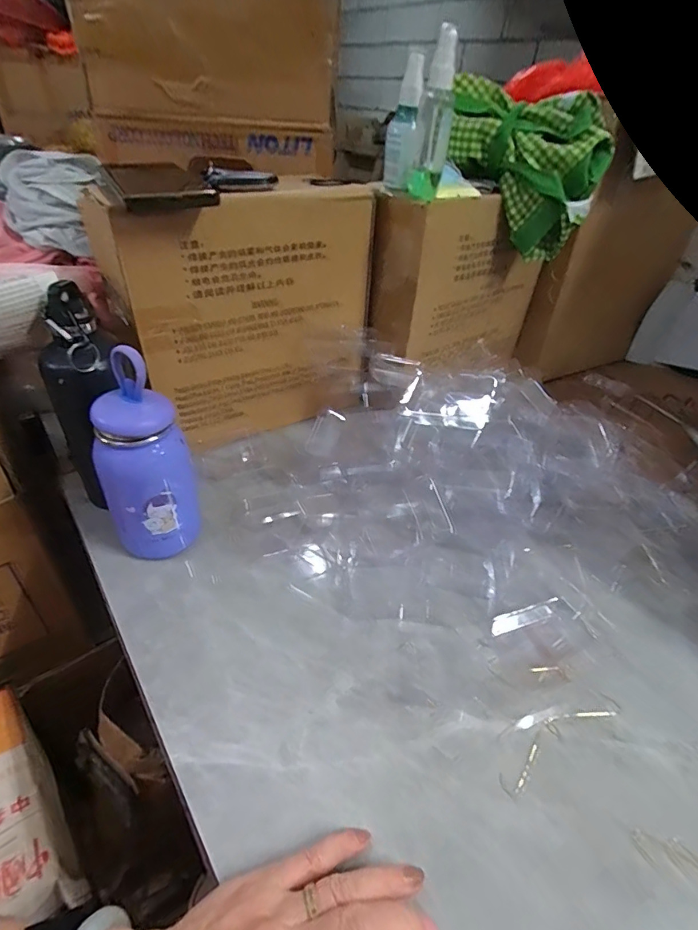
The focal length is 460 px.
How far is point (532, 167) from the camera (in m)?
0.515
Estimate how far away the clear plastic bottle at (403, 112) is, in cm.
49.2
